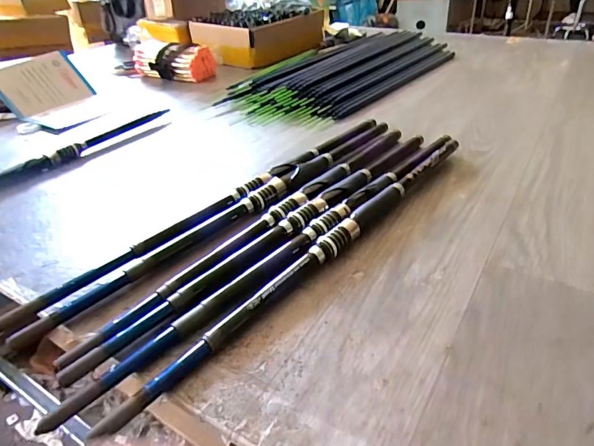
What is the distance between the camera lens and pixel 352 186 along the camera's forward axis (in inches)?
24.51

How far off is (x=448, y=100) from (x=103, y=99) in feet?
2.711

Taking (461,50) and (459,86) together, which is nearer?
(459,86)

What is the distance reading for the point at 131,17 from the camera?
1475 mm

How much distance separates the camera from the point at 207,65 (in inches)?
46.24

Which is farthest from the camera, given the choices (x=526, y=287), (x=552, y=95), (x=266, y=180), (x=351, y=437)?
(x=552, y=95)

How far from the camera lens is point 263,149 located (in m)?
0.828

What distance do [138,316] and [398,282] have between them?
0.278 m

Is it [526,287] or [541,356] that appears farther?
[526,287]

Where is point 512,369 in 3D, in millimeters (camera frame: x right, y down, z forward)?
(192, 130, 386)

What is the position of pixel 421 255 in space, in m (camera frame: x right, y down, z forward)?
(0.150, 0.038, 0.519)

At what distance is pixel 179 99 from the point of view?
3.416ft

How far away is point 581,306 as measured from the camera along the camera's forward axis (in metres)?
0.440

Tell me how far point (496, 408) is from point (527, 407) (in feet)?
0.083

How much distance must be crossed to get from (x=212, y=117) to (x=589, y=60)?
0.983 metres

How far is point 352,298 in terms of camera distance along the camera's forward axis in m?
0.465

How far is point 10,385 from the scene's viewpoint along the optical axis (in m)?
1.114

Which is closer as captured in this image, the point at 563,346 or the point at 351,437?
the point at 351,437

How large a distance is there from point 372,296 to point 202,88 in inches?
35.06

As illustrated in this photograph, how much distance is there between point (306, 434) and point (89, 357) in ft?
0.682

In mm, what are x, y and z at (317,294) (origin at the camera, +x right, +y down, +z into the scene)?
(23, 78, 472)

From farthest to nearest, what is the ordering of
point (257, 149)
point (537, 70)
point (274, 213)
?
point (537, 70) > point (257, 149) > point (274, 213)

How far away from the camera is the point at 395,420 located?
350 mm
